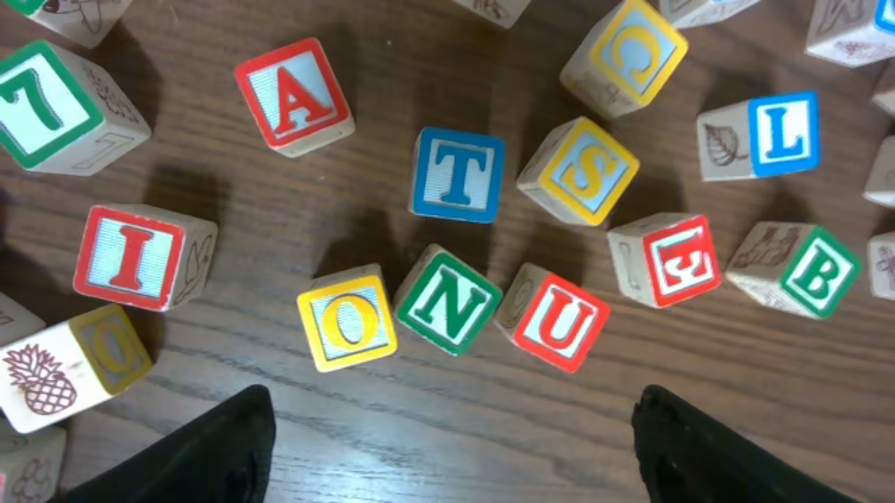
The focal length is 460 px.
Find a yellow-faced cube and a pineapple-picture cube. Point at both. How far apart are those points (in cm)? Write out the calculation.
Yellow-faced cube: at (343, 306), depth ≈ 15.9 cm
Pineapple-picture cube: at (70, 365), depth ≈ 14.7 cm
Offset across the image ≈ 8.9 cm
Depth offset = 15.9 − 14.7 = 1.2 cm
Straight-line distance = √(offset across the image² + depth offset²) = √(8.9² + 1.2²) = 9.0 cm
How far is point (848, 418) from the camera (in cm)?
23.1
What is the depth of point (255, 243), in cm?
18.1
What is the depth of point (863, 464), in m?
0.236
